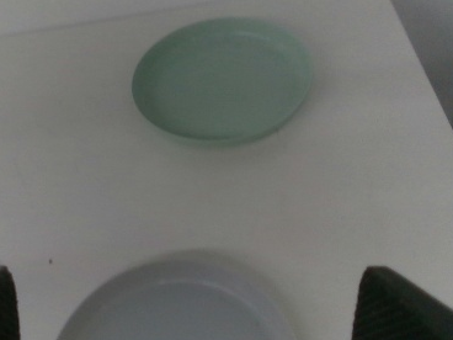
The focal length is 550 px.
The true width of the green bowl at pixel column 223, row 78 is 185 mm.
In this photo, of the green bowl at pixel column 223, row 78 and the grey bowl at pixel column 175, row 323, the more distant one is the green bowl.
